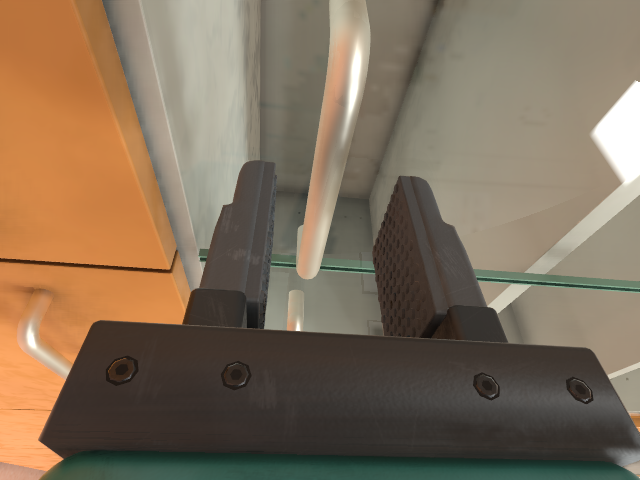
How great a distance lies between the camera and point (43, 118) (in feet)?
0.441

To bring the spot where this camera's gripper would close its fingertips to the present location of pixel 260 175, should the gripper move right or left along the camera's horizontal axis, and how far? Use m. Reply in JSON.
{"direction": "left", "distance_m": 0.021}

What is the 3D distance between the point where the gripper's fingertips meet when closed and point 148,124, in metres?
0.092

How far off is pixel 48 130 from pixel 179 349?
0.407 feet

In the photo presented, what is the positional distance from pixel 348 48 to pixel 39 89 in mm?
106

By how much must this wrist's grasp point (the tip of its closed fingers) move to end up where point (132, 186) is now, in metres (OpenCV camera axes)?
(-0.085, -0.014, 0.031)

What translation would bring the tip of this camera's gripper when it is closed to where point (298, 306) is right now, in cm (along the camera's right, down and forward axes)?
(-1.8, 5.5, 12.2)

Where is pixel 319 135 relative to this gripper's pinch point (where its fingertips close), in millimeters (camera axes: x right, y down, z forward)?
(-4, -22, -16)

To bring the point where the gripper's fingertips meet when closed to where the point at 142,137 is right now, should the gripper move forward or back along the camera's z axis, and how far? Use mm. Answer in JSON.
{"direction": "forward", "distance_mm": 29}

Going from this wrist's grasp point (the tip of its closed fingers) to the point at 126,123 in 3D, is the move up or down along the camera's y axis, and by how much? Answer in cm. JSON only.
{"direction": "up", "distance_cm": 3.5}

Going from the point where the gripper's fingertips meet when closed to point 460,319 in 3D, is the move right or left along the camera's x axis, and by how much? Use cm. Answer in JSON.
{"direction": "right", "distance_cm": 2.7}

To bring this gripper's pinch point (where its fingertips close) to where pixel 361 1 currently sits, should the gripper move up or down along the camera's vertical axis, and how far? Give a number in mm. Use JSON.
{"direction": "up", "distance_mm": 56}

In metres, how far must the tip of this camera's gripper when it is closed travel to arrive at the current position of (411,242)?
0.038

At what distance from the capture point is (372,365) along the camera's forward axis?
2.56 inches

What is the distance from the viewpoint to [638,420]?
61.9cm

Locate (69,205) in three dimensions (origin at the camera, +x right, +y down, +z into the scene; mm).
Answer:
(-116, -16, 172)

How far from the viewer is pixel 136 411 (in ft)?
0.180

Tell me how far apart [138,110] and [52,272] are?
0.422ft

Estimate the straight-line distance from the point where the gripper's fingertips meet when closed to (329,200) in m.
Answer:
0.005

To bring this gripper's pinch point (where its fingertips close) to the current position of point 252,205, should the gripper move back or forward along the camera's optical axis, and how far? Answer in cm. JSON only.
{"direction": "back", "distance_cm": 3.2}
